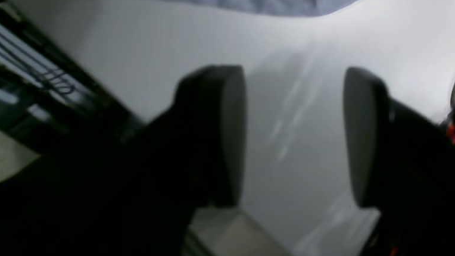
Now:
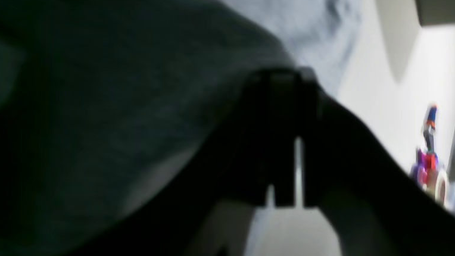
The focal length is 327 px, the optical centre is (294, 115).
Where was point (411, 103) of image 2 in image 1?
out of view
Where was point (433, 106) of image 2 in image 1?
out of view
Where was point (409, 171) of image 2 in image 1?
out of view
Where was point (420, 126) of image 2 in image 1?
out of view
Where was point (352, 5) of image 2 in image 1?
out of view
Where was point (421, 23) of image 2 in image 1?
out of view
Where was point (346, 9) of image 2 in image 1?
out of view
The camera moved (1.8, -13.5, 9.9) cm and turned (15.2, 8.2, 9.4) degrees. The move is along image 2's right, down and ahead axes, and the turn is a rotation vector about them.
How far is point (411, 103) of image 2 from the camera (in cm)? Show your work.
In image 1: out of view, so can't triangulate
Depth ≈ 64.1 cm
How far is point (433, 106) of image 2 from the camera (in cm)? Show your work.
In image 1: out of view, so can't triangulate
Depth ≈ 79.9 cm
